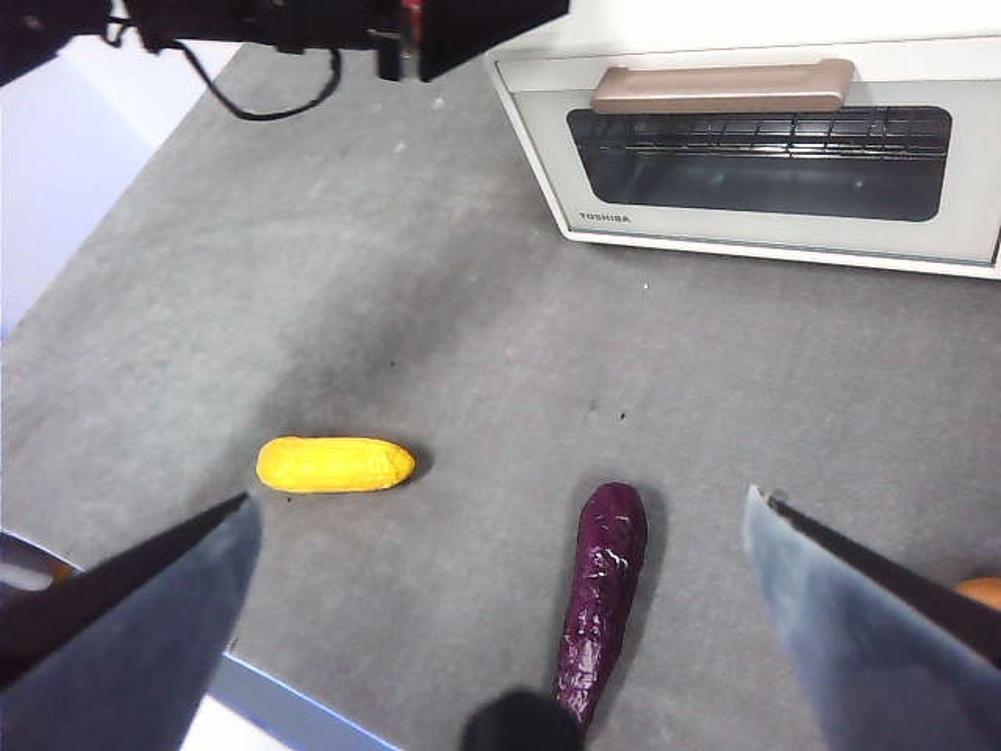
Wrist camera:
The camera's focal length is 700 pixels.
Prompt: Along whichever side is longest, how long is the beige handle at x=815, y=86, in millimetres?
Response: 129 millimetres

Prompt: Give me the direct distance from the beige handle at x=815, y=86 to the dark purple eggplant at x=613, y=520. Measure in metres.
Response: 0.255 metres

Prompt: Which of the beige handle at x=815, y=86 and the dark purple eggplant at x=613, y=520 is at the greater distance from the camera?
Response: The dark purple eggplant

